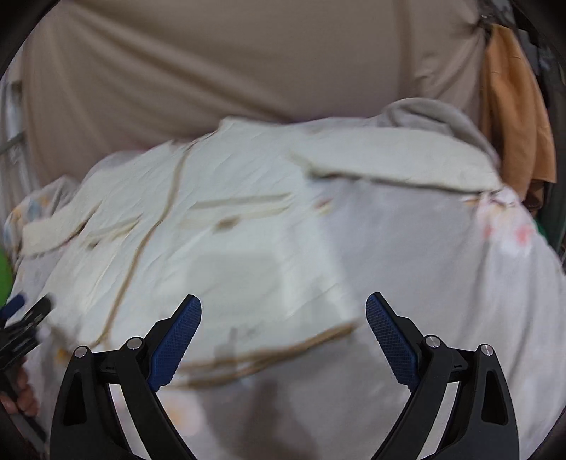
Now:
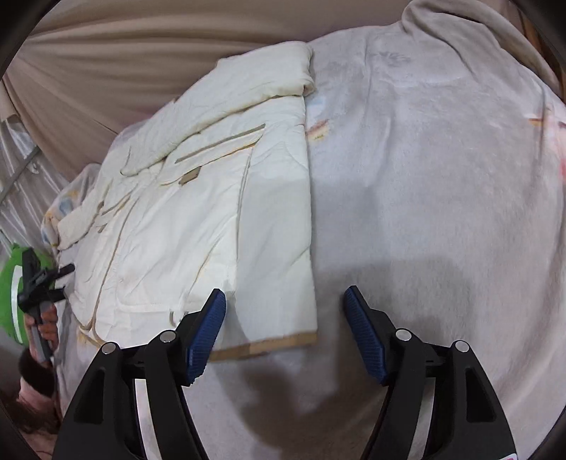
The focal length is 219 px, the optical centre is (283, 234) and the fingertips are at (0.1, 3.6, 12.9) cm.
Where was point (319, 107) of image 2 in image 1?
[320, 187]
